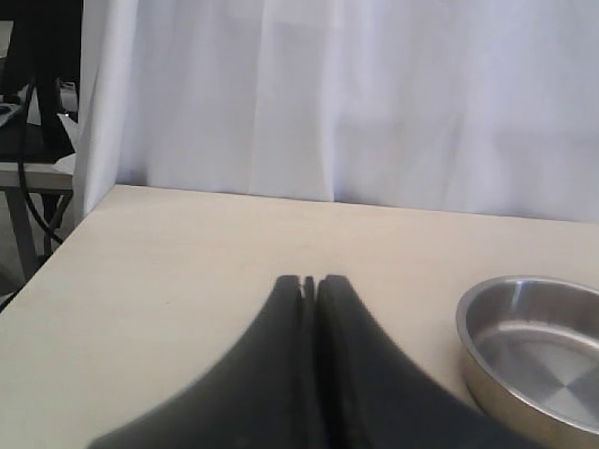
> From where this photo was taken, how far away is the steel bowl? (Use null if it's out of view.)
14.2 inches.
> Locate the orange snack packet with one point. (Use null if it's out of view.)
null
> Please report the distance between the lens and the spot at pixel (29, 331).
That's 18.2 inches.
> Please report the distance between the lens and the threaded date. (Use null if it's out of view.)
null
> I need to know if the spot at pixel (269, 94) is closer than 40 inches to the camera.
Yes.
